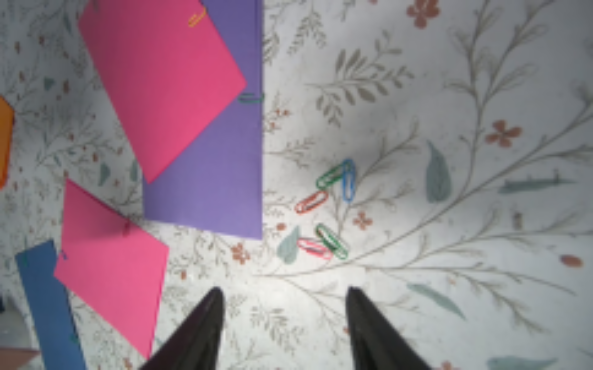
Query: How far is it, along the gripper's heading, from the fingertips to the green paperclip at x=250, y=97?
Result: About 0.116m.
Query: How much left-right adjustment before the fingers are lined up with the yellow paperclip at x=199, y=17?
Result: 0.078m left, more or less.
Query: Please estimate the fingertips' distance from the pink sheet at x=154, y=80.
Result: Distance is 0.227m.
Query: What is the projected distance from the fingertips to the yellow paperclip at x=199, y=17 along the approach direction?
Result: Around 0.156m to go.
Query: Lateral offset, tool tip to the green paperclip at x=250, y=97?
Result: 0.031m left, approximately.
